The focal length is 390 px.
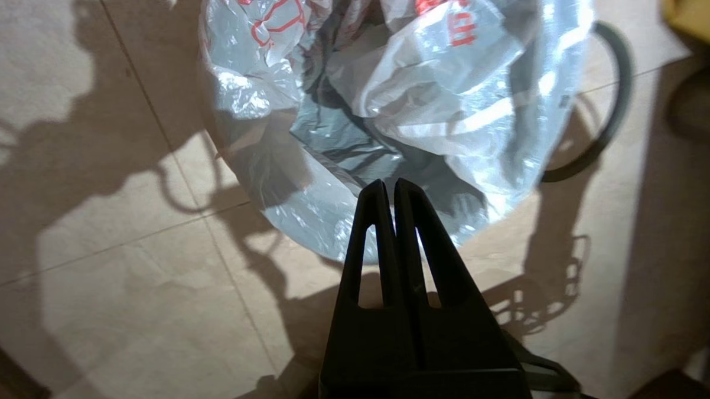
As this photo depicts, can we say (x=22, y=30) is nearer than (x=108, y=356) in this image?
Yes

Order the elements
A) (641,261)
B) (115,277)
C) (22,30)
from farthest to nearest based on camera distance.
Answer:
(641,261), (115,277), (22,30)

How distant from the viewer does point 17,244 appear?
1.547 ft

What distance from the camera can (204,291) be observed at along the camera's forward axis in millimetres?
566

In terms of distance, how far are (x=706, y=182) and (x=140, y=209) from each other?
1134 millimetres

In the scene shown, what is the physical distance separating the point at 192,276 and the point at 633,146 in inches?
32.45

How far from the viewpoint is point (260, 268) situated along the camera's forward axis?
22.89 inches

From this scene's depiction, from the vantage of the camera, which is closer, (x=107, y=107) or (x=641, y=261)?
(x=107, y=107)

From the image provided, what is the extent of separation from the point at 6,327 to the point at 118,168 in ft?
0.879

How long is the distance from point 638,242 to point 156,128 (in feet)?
3.243

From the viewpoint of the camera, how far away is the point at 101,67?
437 millimetres

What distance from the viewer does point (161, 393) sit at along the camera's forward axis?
61.3 cm

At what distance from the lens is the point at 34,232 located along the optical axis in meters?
0.472

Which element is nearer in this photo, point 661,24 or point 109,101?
point 109,101

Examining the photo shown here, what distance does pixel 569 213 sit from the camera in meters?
0.754

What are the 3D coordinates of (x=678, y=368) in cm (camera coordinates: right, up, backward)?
(99.8, -52.3, -116.1)

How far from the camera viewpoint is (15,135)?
0.434m

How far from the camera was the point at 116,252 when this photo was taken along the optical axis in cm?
50.8

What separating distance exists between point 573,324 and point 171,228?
0.903 metres

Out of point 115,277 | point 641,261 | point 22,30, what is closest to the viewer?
point 22,30

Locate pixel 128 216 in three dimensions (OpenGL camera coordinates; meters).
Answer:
(-0.295, -0.022, -0.496)

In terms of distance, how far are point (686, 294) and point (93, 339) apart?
1351 mm

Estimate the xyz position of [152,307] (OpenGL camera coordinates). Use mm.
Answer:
(-295, -157, -551)
